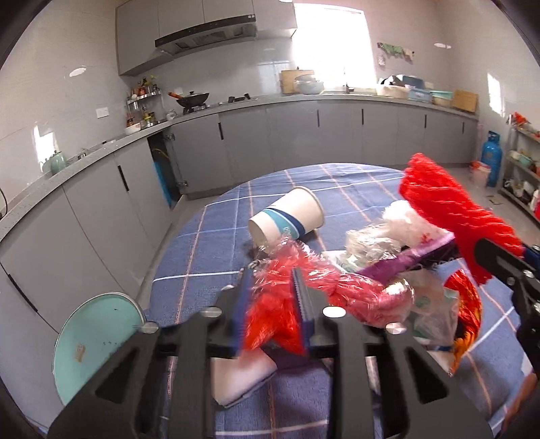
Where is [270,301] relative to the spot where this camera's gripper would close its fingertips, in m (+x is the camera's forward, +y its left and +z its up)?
(0.009, 0.000, -0.021)

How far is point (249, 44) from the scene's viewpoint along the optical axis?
1570 mm

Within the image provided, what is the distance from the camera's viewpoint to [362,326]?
0.221 ft

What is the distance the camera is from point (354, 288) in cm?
12.4

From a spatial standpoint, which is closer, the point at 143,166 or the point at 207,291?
the point at 207,291

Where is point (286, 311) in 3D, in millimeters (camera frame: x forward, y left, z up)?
(137, -11, -63)

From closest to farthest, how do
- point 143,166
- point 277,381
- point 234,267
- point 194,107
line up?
point 277,381 → point 234,267 → point 143,166 → point 194,107

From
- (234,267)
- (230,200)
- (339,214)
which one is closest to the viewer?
(234,267)

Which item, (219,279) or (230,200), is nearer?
(219,279)

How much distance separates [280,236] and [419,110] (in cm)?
231.4

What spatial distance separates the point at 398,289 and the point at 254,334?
0.100 metres

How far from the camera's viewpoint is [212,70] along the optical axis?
66.50 inches

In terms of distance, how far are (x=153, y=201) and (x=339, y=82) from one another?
218.1 cm

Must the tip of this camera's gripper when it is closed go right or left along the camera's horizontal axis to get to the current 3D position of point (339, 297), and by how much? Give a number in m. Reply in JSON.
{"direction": "right", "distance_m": 0.045}

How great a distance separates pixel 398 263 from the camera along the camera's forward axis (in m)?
0.134

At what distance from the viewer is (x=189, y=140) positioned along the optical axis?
1576mm

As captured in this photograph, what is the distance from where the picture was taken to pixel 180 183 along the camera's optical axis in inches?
70.11

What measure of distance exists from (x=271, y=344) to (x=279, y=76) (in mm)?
2315

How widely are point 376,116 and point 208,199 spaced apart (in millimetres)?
1749

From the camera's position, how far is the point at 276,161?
176.7 centimetres

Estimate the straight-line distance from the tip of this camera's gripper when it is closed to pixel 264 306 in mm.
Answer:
25

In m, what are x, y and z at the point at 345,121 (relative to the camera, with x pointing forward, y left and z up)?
(1.590, -0.661, 0.883)

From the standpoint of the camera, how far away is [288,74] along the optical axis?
5.630ft

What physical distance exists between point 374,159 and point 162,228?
1957mm

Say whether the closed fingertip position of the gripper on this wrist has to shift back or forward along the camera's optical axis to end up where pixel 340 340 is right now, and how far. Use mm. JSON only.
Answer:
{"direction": "back", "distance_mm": 71}

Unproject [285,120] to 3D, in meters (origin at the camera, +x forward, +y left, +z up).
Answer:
(1.568, -0.120, 0.836)

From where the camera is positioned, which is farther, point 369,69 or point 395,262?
point 369,69
